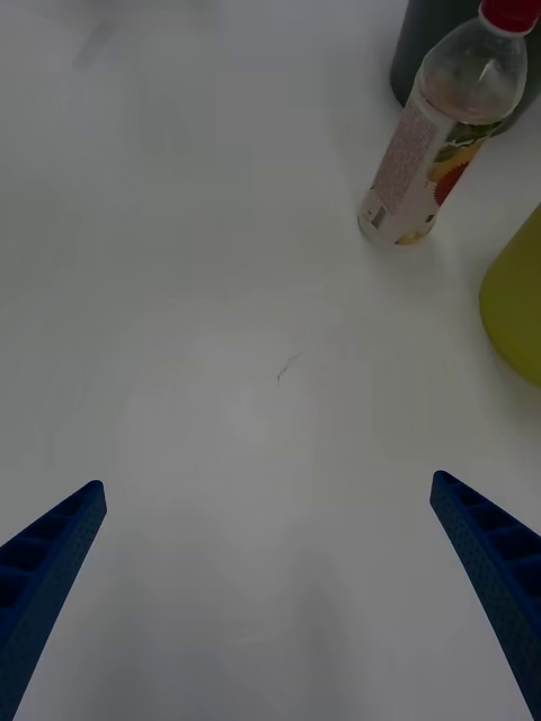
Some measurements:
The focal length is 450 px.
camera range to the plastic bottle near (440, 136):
29.4 cm
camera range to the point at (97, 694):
26.2 cm
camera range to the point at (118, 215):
37.9 cm
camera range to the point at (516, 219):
44.1 cm
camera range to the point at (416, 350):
37.6 cm
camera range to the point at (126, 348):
33.8 cm
